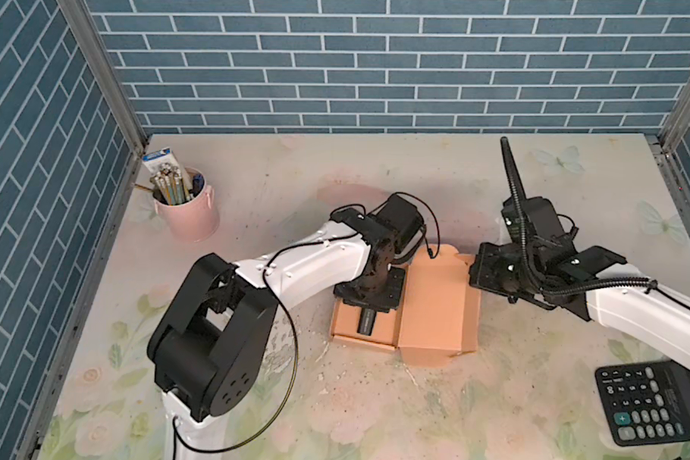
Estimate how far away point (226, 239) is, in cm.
106.9
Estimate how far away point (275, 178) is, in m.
1.173
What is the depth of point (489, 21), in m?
1.044
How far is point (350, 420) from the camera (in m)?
0.852
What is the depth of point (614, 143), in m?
1.247
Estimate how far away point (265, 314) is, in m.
0.500
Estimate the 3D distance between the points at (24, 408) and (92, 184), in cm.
41.6
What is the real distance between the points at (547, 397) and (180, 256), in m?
0.691
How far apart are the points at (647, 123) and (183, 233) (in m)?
1.013
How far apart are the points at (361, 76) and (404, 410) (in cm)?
64.3
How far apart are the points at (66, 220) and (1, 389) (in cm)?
29.5
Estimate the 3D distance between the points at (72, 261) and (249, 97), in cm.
46.6
